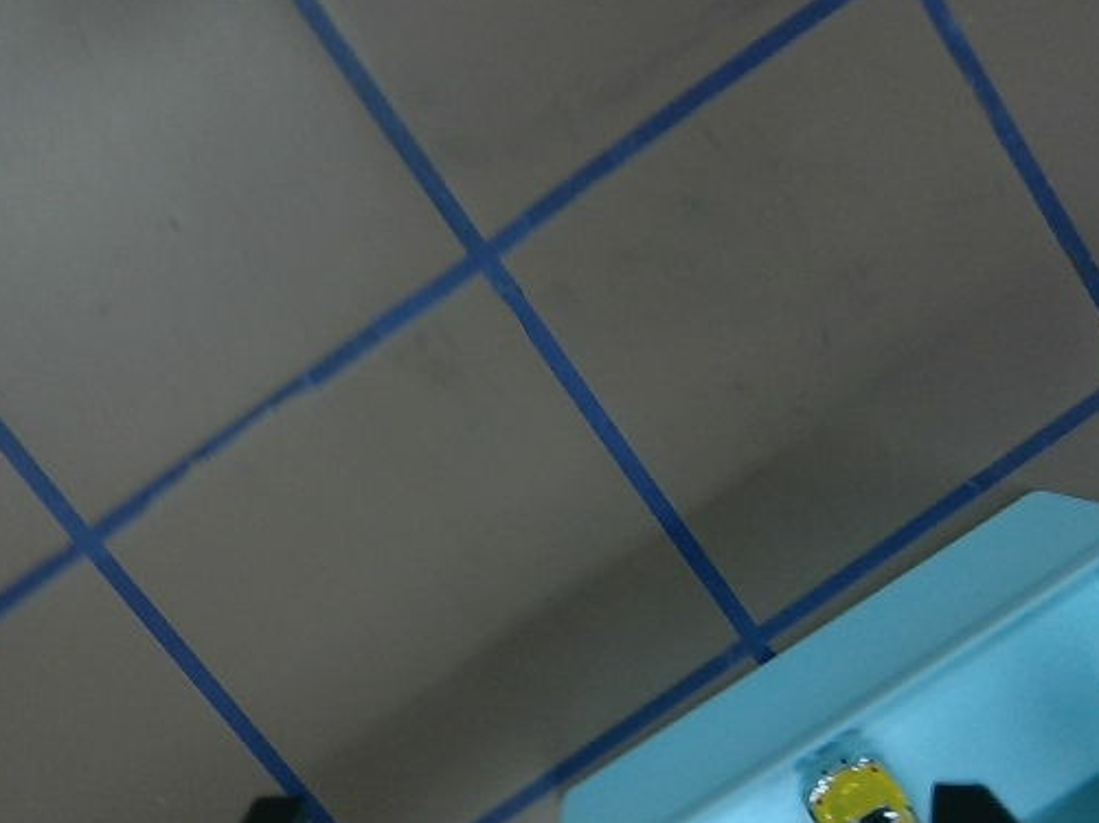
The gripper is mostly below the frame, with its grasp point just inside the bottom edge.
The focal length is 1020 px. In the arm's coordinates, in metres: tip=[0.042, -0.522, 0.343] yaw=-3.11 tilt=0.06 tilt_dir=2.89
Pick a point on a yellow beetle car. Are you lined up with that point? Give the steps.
Yellow beetle car: at (856, 804)
Spot straight below the gripper: (523, 470)
Gap right in the image ≈ 0.164 m
Gap up in the image ≈ -0.174 m
Image right, in the arm's axes = (cos(yaw), sin(yaw)) = (cos(-3.11), sin(-3.11)) = (-1.000, -0.032)
Image up, in the arm's axes = (-sin(yaw), cos(yaw)) = (0.032, -1.000)
Move = gap right · image right + gap up · image up = 0.164 · (-1.000, -0.032) + (-0.174) · (0.032, -1.000) = (-0.170, 0.169) m
New position = tip + move = (0.042, -0.522) + (-0.170, 0.169) = (-0.128, -0.353) m
Distance to move = √((-0.170)² + 0.169²) = 0.240 m
Lined up (within 0.02 m)? 0.240 ≥ 0.02, so no
